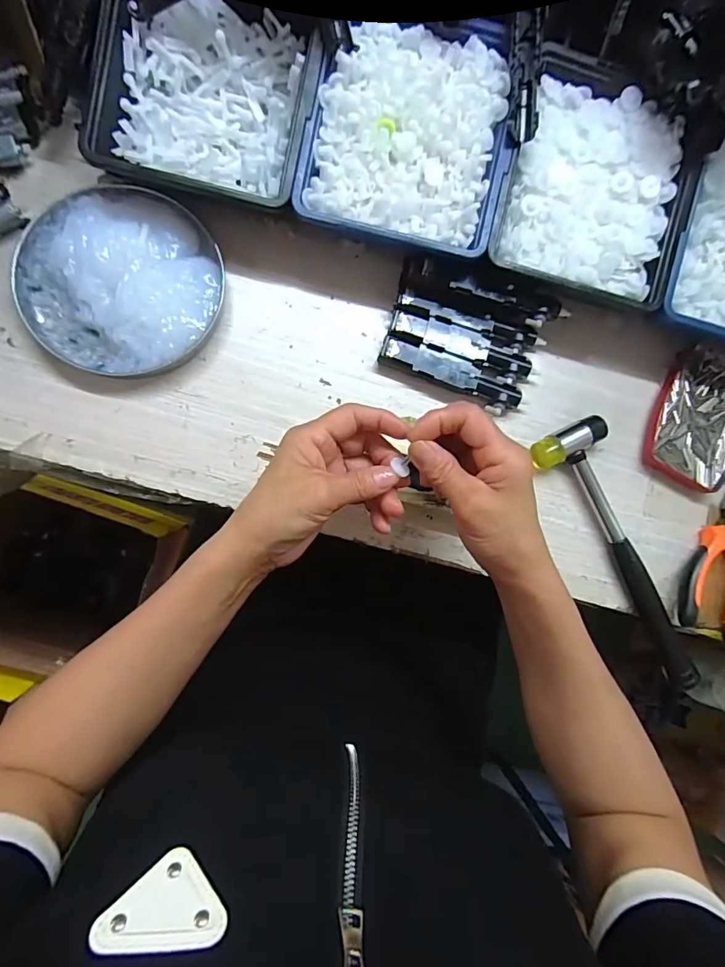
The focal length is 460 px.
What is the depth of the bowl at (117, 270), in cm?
34.4
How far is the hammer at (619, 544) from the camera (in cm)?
38.2
